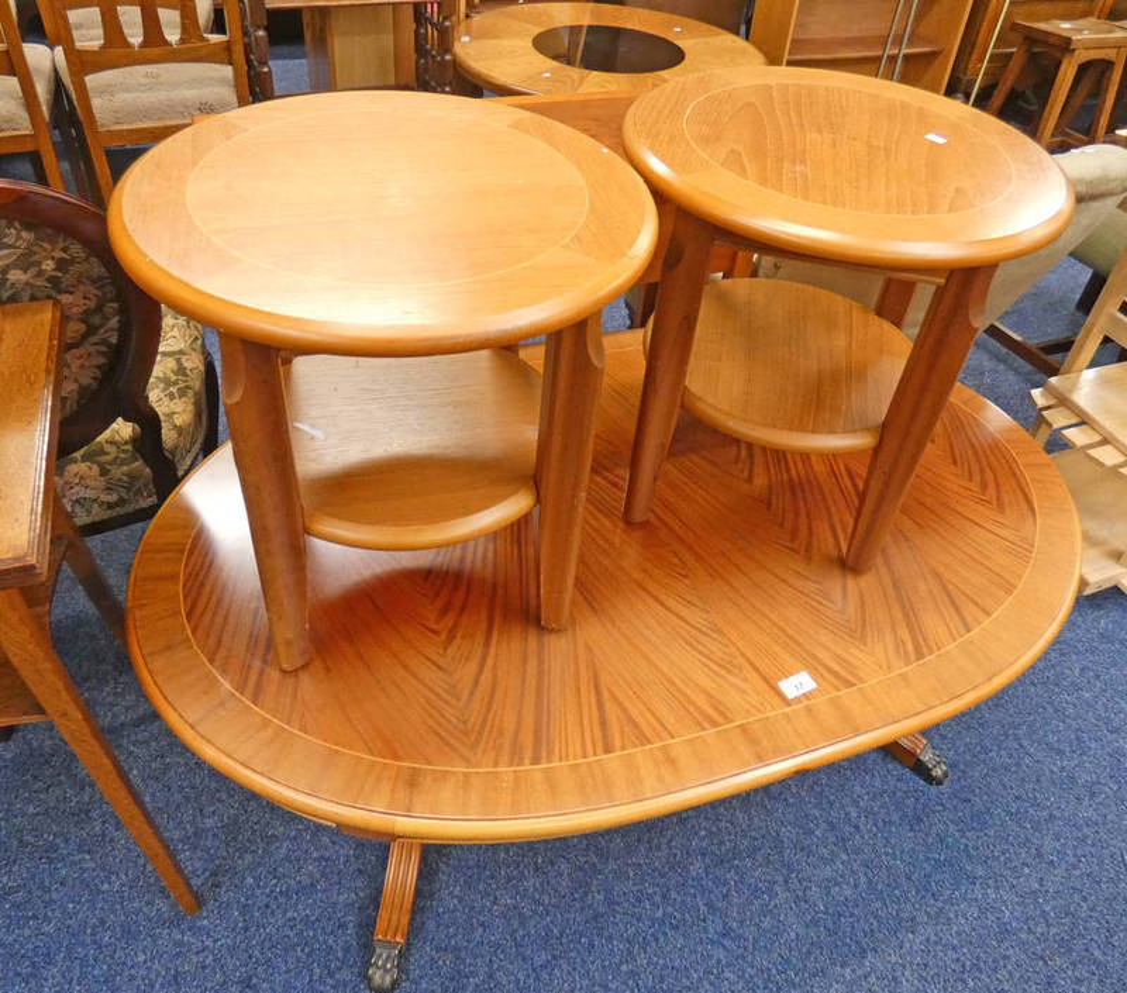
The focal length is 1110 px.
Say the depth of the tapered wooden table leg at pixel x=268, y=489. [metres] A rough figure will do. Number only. 1.10
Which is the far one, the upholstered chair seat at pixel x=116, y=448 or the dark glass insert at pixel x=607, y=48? dark glass insert
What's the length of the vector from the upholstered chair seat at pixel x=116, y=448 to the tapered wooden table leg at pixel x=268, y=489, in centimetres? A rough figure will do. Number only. 55
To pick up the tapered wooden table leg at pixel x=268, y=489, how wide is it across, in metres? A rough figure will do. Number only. 0.05
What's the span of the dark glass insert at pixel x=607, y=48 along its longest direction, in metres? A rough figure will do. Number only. 0.36
